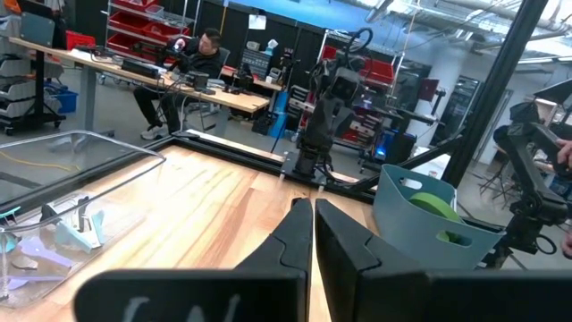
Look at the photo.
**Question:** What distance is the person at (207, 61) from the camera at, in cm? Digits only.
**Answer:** 285.8

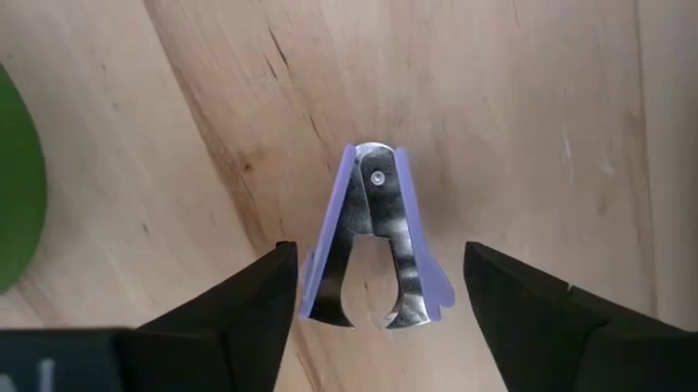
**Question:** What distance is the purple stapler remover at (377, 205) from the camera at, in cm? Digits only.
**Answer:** 10.4

